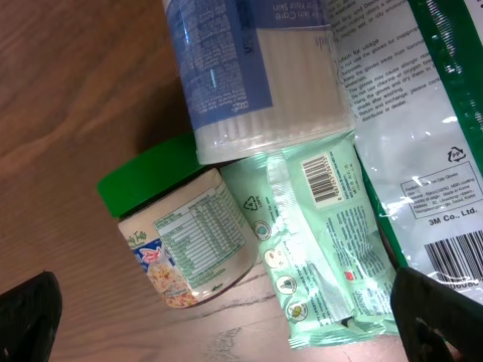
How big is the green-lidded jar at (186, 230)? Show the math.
Physical size: about 8.1 cm
Edges: (141, 153), (221, 291)
Size in pixels = sqrt((221 - 141)^2 + (291 - 153)^2) = 160 px
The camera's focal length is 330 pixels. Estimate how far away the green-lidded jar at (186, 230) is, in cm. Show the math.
Depth = focal length * physical size / size in pixels = 330 * 8.1 / 160 = 16.7 cm
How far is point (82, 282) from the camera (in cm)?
27.1
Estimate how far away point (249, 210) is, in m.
0.205
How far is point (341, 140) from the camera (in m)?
0.182
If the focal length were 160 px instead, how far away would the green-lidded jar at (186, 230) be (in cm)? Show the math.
Depth = focal length * physical size / size in pixels = 160 * 8.1 / 160 = 8.1 cm
